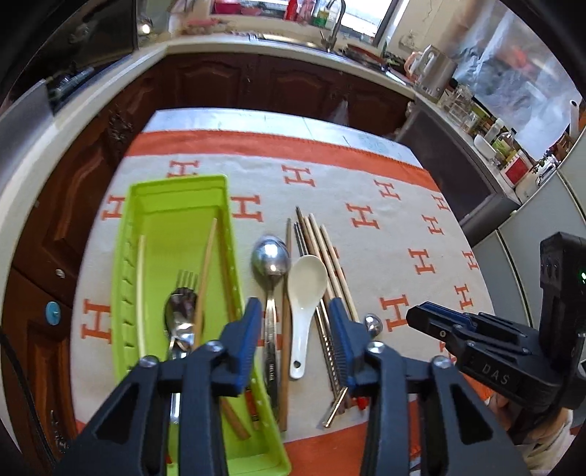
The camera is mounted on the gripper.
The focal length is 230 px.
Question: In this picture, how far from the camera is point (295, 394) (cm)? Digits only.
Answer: 18.3

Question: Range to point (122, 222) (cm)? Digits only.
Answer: 17.6

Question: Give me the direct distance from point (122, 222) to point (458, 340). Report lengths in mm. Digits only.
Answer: 300

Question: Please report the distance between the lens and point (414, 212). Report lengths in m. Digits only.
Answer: 0.374

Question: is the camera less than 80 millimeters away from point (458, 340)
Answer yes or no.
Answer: No.

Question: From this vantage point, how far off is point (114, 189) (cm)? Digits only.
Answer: 24.0

